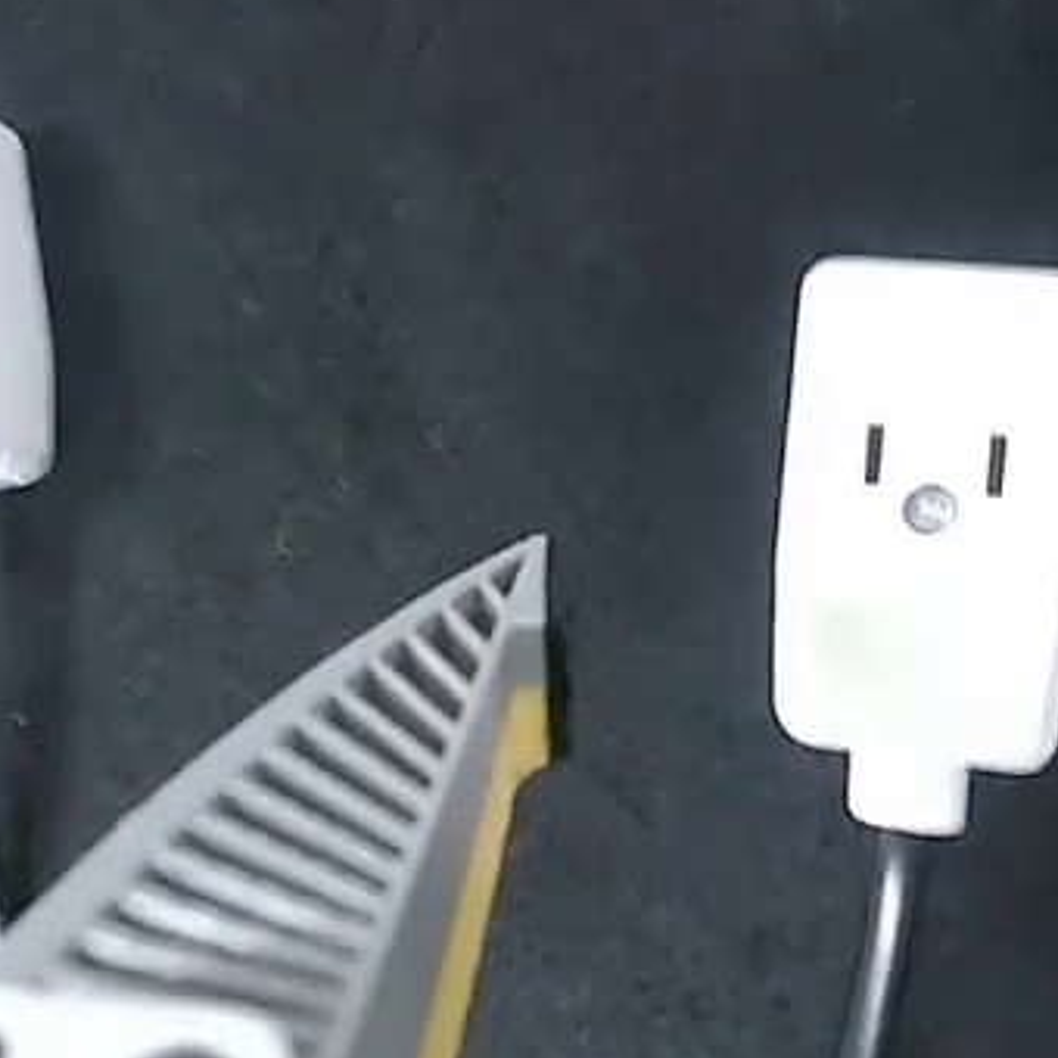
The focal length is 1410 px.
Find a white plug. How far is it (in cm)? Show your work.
Position in the image: (938, 443)
Opposite edges: (906, 833), (954, 265)
Apparent span = sqrt((954 - 906)^2 + (833 - 265)^2) = 570 px
Real span ≈ 5.9 cm
Distance from the camera = focal length * real span / apparent span = 1410 * 5.9 / 570 = 14.6 cm
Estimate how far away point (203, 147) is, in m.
0.189
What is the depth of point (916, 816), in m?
0.146
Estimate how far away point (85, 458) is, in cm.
18.7
